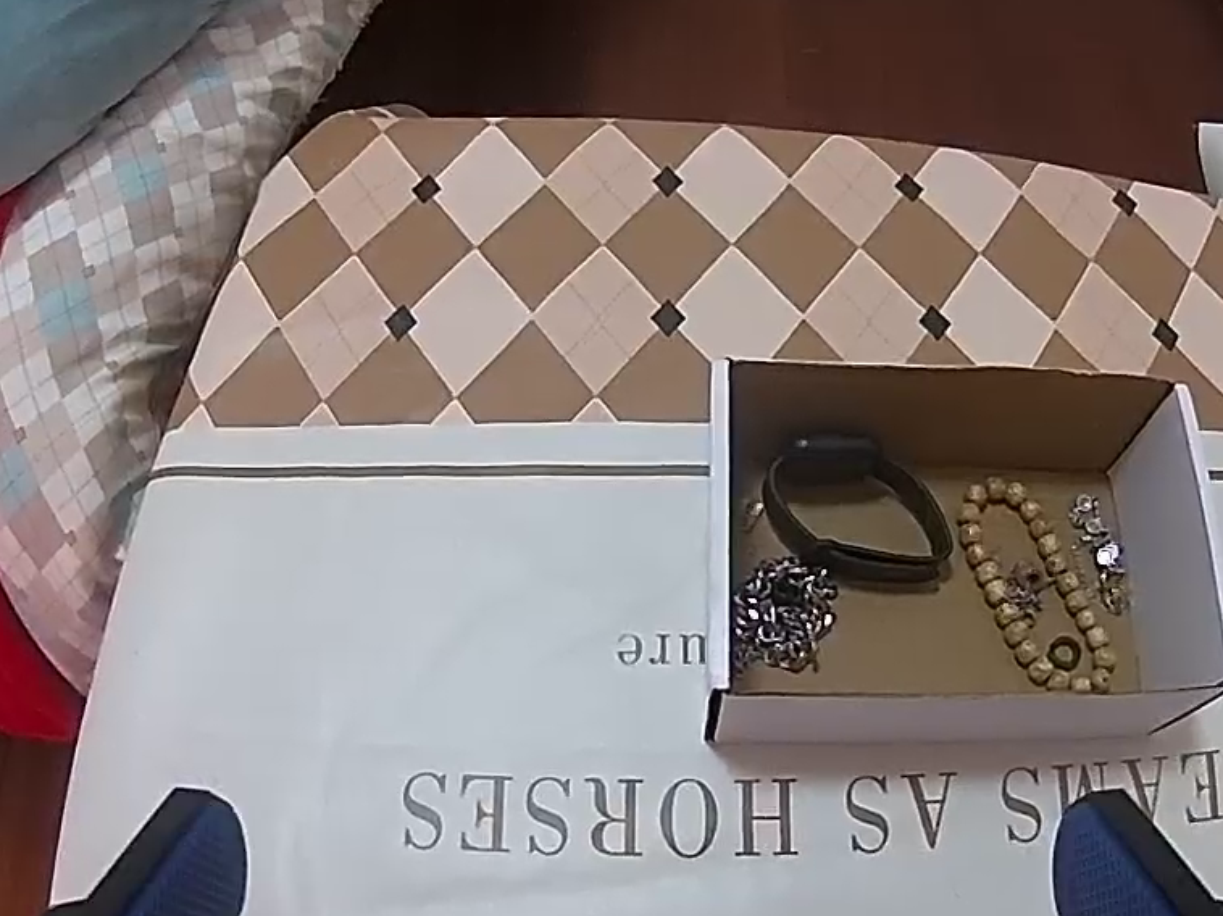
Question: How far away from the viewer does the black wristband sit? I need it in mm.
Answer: 369

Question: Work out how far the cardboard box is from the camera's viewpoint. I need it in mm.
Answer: 358

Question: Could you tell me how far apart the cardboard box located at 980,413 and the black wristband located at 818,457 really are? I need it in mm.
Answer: 64

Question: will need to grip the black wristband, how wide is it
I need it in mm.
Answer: 76

